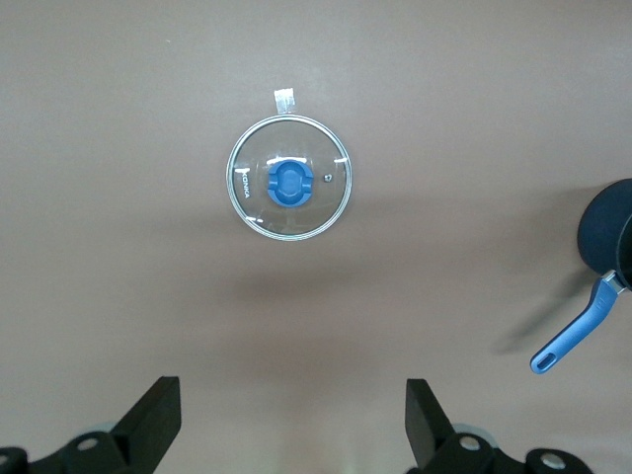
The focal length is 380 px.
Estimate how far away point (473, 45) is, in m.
0.502
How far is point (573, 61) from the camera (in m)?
0.516
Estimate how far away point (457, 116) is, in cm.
52.3
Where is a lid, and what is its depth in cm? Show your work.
Location: (288, 172)
Edge pixels: (289, 114), (289, 239)
Size in pixels = 239 - 114 = 125 px
Real size: about 17.1 cm
Distance from the camera = focal length * real size / size in pixels = 380 * 17.1 / 125 = 52.0 cm
